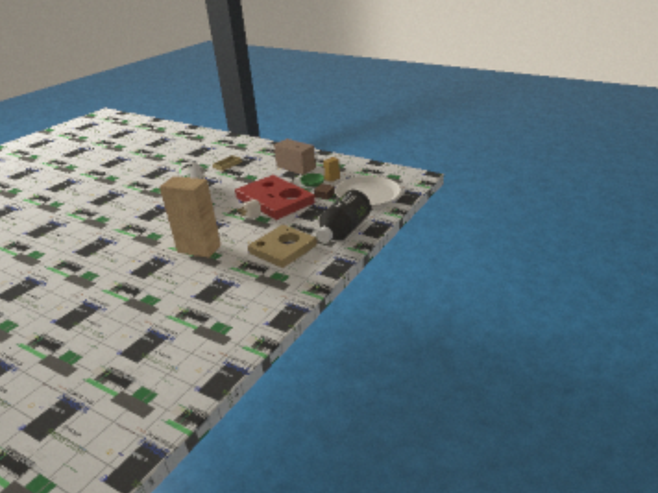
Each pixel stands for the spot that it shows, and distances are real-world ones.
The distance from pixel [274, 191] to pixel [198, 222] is 26.7 cm.
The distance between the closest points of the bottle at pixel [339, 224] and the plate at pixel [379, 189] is 3.6 cm.
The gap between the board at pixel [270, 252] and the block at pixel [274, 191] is 5.5 cm.
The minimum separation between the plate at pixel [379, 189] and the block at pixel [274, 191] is 5.0 cm.
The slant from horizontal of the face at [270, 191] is 1°.
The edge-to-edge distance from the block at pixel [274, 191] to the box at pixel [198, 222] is 14.0 cm.
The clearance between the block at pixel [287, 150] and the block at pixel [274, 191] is 7.4 cm.
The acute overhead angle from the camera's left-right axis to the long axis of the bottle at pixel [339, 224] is 61°.
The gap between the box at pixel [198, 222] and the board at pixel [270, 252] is 6.8 cm.
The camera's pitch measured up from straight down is 58°.
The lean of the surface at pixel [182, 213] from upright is 0°.
